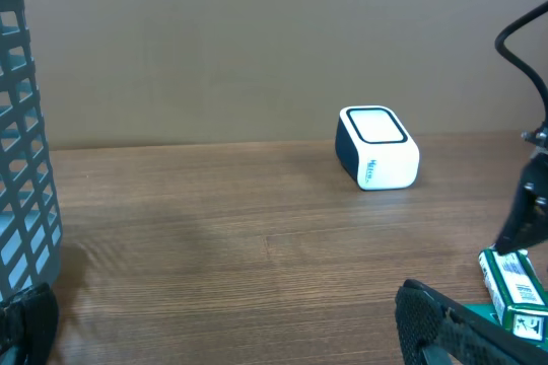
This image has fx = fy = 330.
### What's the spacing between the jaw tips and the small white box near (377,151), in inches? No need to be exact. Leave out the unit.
16

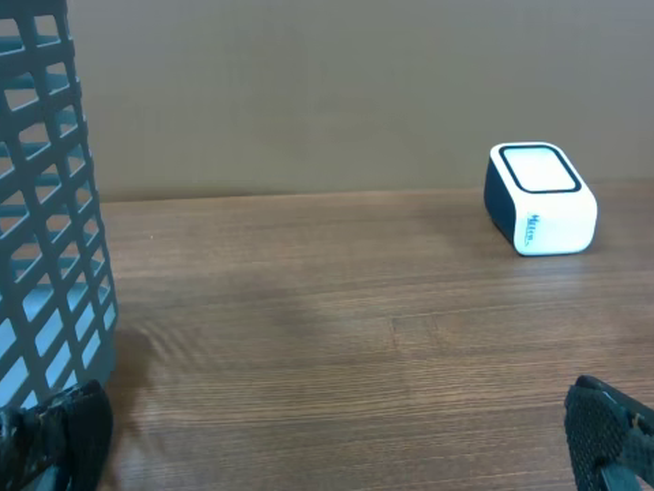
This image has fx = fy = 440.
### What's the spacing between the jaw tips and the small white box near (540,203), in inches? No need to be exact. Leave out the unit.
16

